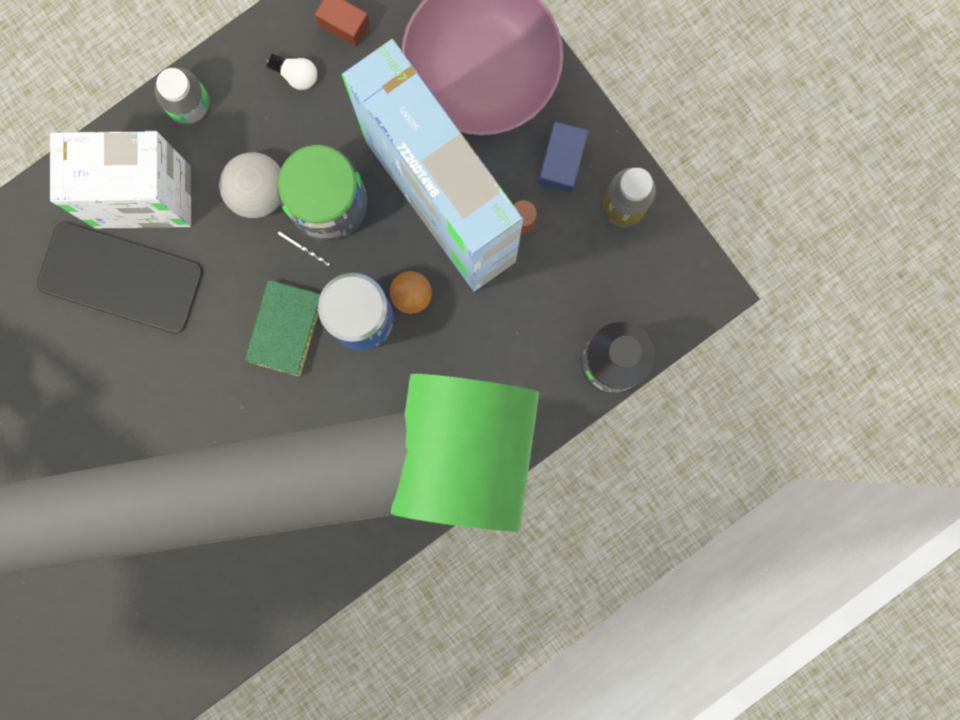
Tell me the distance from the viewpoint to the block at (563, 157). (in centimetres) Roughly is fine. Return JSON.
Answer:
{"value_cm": 156}
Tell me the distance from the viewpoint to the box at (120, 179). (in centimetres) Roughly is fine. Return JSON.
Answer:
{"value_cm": 143}
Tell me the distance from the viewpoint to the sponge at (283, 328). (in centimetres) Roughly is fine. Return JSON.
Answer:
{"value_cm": 156}
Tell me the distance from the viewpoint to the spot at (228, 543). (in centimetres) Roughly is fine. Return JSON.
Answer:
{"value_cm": 158}
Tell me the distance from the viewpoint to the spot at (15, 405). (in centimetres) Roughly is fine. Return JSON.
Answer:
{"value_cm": 159}
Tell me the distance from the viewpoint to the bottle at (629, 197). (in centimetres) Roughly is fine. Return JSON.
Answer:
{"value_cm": 147}
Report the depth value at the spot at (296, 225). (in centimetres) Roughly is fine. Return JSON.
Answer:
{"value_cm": 156}
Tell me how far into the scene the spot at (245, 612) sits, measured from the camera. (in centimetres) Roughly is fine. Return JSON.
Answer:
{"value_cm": 157}
